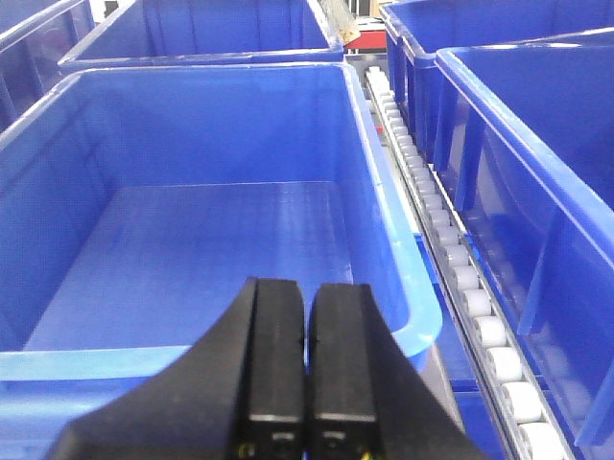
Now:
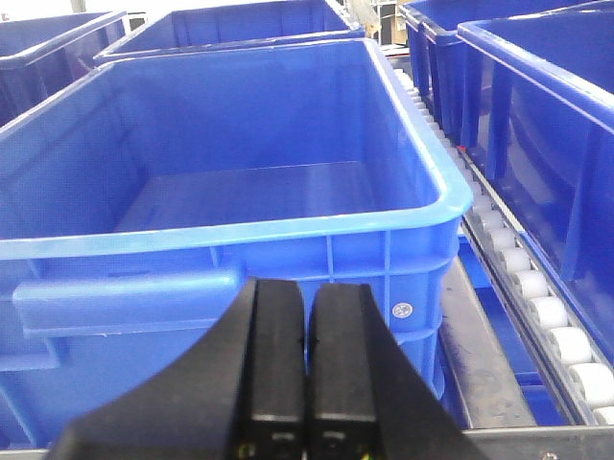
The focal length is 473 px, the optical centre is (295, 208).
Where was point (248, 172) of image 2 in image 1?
[220, 188]
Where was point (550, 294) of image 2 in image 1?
[508, 344]
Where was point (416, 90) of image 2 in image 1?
[392, 94]
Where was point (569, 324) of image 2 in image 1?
[523, 378]
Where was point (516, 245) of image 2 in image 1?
[479, 285]
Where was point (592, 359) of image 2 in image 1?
[542, 418]
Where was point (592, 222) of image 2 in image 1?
[552, 291]
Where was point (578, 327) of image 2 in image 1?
[531, 383]
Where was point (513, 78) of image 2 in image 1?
[488, 127]
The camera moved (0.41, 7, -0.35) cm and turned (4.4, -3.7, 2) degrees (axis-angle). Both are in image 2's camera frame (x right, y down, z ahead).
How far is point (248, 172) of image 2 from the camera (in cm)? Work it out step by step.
Match in image 1: (220, 188)
Lens distortion: small
Corrected for the turn = (220, 188) rotated by (-4.4, 3.7, -2) degrees = (251, 226)
Shift in y = 226 − 172 = 54 px
Pixels from centre = 226 − 208 = 18 px
Depth = (focal length × move down − pixels from centre × move ahead) / shift = (473 × 7 − 18 × (-0.35)) / 54 = (3311 − (-6.3)) / 54 = 3317.3 / 54 = 61.4 cm
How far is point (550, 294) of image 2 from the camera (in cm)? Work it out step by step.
Match in image 1: (508, 344)
Lens distortion: small
Corrected for the turn = (508, 344) rotated by (-4.4, 3.7, -2) degrees = (558, 381)
Shift in y = 381 − 294 = 87 px
Pixels from centre = 381 − 208 = 173 px
Depth = (focal length × move down − pixels from centre × move ahead) / shift = (473 × 7 − 173 × (-0.35)) / 87 = (3311 − (-60.55)) / 87 = 3371.55 / 87 = 38.8 cm
